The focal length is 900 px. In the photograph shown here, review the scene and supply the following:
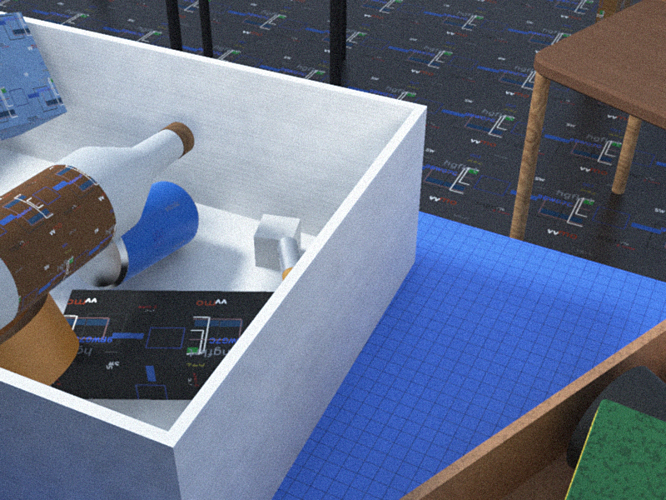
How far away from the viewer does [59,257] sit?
64.0 cm

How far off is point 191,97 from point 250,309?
232 mm

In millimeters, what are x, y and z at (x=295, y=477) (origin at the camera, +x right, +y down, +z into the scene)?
(-28, 170, 673)

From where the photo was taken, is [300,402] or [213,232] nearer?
[300,402]

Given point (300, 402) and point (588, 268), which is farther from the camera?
point (588, 268)

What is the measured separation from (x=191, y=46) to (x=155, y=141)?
193.7cm

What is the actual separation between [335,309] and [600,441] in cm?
21.5

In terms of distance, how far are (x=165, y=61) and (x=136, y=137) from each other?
0.107 m

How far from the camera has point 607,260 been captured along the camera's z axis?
1.870 meters

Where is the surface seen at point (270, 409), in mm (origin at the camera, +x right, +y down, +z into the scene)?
(-42, 107, 605)

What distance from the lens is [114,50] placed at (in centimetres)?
86.7

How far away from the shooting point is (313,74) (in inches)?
98.46

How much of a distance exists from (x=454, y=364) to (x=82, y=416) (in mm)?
358

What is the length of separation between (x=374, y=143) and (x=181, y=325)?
0.763 ft

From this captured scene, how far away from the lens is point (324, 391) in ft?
2.323

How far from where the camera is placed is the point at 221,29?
2.723 meters

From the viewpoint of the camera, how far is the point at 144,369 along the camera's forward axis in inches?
27.78

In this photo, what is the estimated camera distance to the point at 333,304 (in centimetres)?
67.2

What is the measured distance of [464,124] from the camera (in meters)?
2.294

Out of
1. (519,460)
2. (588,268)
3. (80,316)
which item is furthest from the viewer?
(588,268)

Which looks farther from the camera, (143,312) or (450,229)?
(450,229)

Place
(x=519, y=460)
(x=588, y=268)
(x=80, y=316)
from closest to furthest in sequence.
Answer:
(x=519, y=460), (x=80, y=316), (x=588, y=268)

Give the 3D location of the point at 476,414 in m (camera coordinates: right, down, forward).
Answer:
(0.115, 0.131, 0.721)
